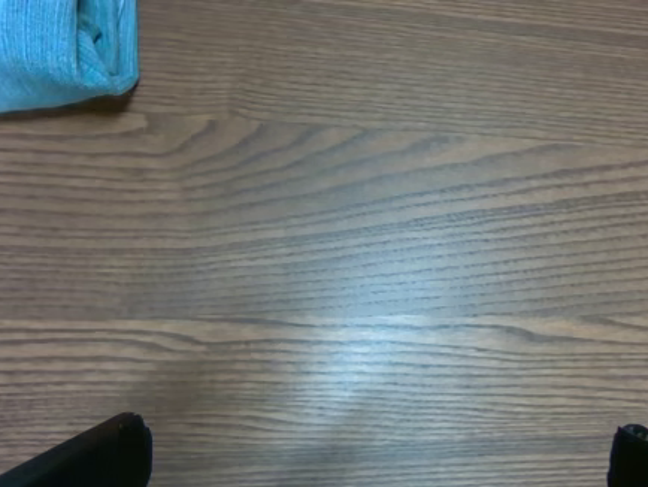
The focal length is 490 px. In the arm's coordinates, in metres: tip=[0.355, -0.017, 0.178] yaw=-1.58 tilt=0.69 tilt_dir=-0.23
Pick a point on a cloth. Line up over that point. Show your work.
Cloth: pixel (2, 54)
Going straight down, the gripper lands at: (323, 398)
Offset right in the image ≈ -0.163 m
Offset up in the image ≈ 0.163 m
Image right, in the arm's axes = (cos(yaw), sin(yaw)) = (cos(-1.58), sin(-1.58)) = (-0.009, -1.000)
Image up, in the arm's axes = (-sin(yaw), cos(yaw)) = (1.000, -0.009)
Move = offset right × image right + offset up × image up = -0.163 × (-0.009, -1.000) + 0.163 × (1.000, -0.009) = (0.164, 0.162) m
New position = tip + move = (0.355, -0.017) + (0.164, 0.162) = (0.519, 0.145) m
Length of the move = √(0.164² + 0.162²) = 0.231 m
Lined up before the move (within 0.02 m)? 0.231 ≥ 0.02, so no
